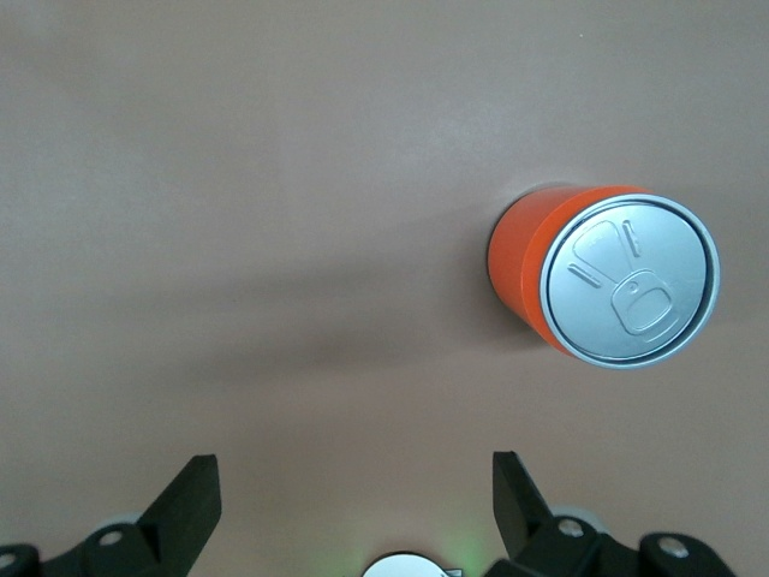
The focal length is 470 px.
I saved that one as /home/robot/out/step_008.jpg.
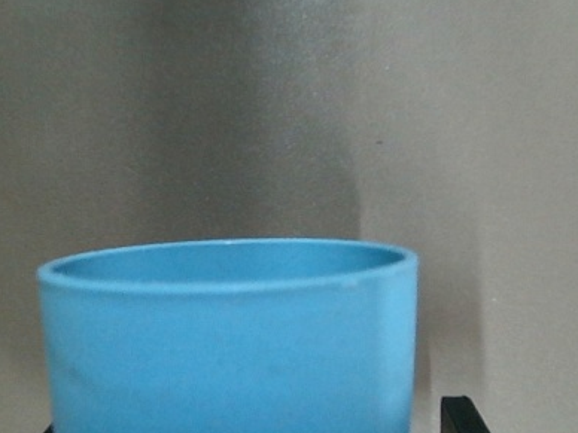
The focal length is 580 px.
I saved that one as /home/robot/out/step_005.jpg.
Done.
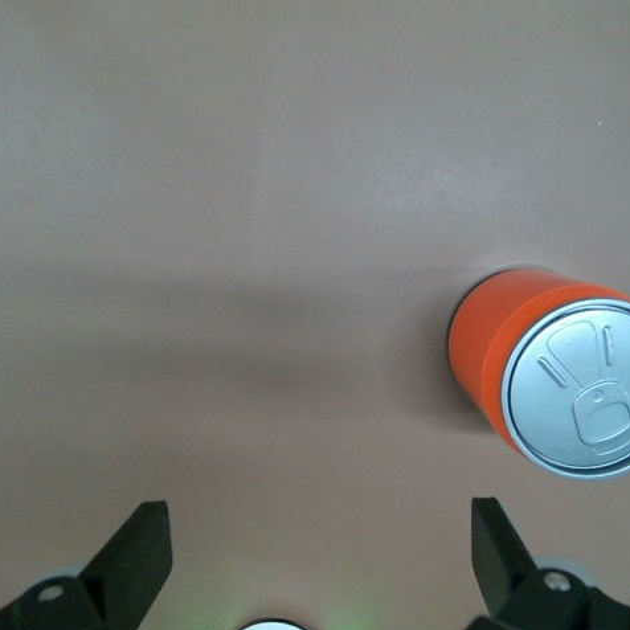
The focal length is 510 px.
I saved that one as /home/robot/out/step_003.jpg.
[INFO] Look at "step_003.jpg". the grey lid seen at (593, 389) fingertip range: 14.4 inches
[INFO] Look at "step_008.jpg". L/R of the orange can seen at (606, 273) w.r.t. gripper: right
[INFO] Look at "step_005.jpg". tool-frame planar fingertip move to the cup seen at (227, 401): left 0.1 inches, up 1.4 inches
